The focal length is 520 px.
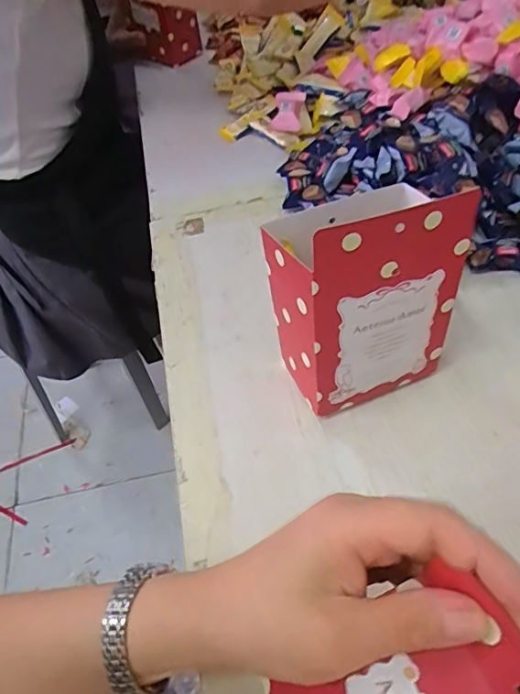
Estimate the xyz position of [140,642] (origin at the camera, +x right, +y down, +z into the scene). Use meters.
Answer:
(-0.053, 0.132, 0.230)

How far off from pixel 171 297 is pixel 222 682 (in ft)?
0.964

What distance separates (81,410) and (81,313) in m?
0.517

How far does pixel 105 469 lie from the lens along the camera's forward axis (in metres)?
1.170

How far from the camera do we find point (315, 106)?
2.016ft

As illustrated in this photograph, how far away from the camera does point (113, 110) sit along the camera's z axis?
0.705 meters

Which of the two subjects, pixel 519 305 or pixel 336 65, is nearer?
pixel 519 305

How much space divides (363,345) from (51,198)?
543 mm

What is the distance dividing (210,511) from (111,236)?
549 millimetres

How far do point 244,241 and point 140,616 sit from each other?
1.094ft

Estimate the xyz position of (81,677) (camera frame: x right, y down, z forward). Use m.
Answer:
(-0.085, 0.158, 0.246)

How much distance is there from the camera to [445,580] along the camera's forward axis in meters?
0.194

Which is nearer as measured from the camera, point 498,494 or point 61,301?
point 498,494

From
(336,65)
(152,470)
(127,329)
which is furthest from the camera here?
(152,470)

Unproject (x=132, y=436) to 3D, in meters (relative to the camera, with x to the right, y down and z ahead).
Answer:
(-0.302, 0.211, 1.221)

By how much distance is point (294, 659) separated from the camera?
0.190 metres

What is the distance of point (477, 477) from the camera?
0.329 metres

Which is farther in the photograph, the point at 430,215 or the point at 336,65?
the point at 336,65

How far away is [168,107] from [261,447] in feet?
1.706

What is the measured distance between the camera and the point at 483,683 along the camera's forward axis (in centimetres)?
18.2

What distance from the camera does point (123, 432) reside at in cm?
122.7

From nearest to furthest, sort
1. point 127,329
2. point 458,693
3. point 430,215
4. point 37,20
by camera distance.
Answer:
point 458,693 → point 430,215 → point 37,20 → point 127,329

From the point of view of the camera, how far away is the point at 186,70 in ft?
2.430
